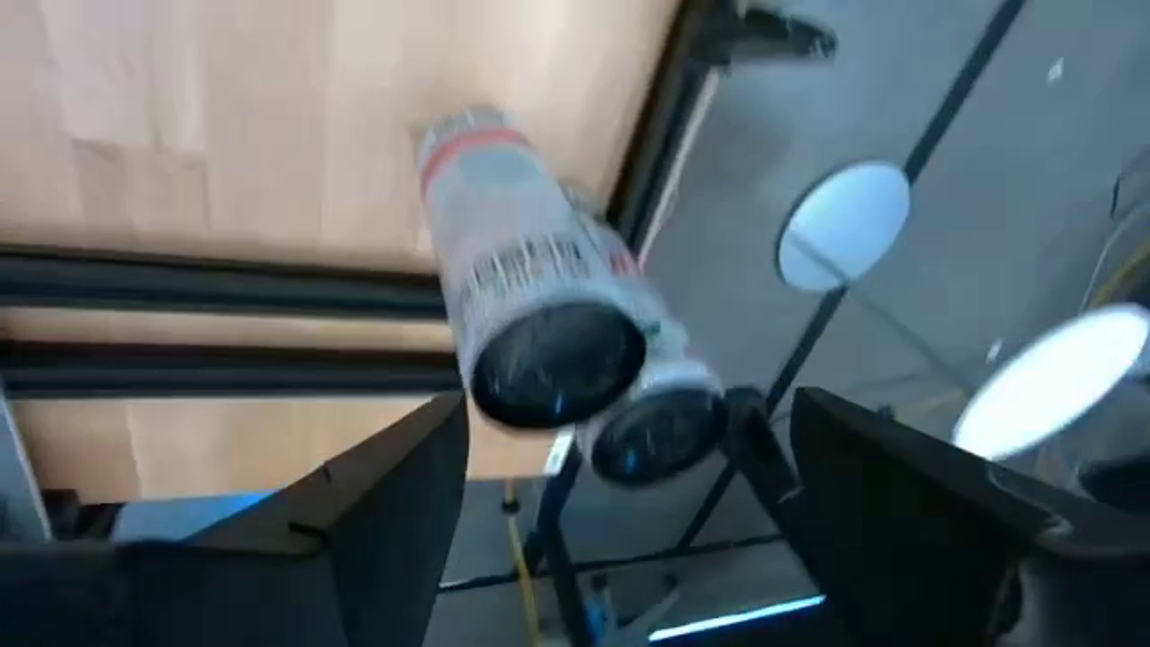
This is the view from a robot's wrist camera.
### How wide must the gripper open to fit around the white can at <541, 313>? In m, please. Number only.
0.052

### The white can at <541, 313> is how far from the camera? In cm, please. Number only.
16.7

